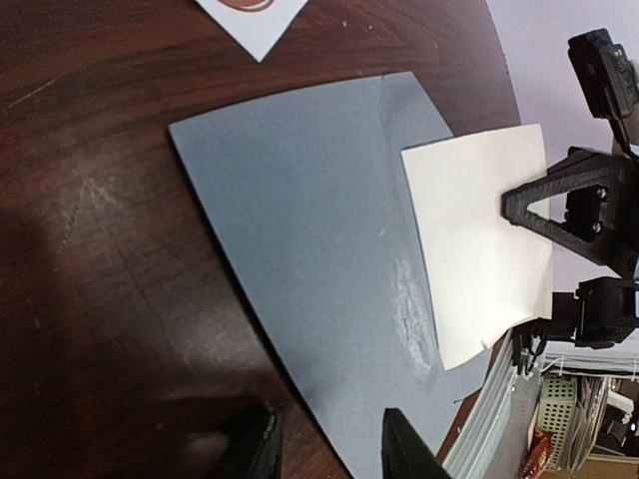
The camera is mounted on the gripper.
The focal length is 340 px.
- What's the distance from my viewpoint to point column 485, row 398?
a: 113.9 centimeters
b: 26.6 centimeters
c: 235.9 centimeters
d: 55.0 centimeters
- b
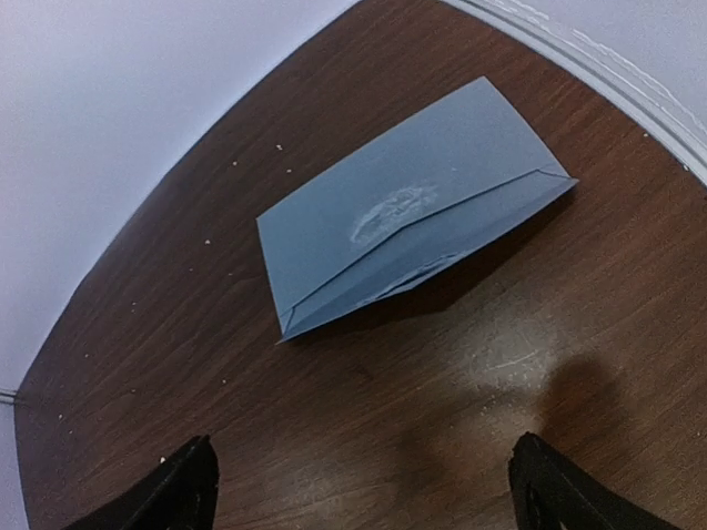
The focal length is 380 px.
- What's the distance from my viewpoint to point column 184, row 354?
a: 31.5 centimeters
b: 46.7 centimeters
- a
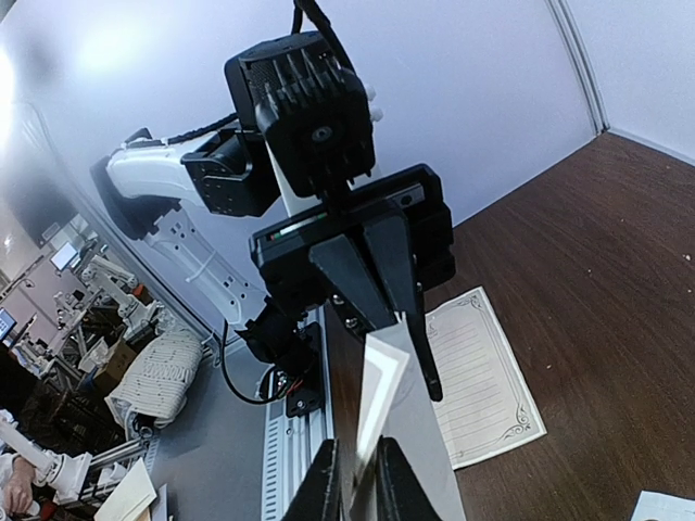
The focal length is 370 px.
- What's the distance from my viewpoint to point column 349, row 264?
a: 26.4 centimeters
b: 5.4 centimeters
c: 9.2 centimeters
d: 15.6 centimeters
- d
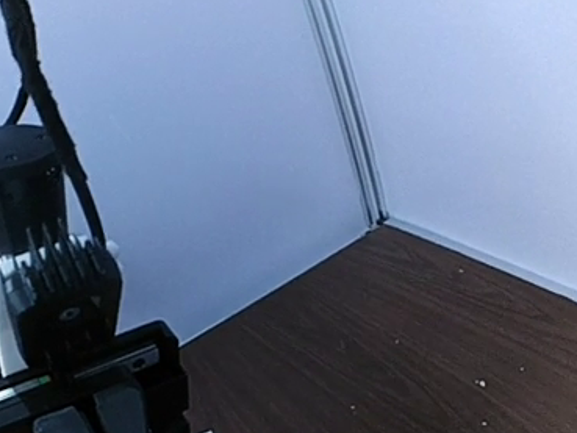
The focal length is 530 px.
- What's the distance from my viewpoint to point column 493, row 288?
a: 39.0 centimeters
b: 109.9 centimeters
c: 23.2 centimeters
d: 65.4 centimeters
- d
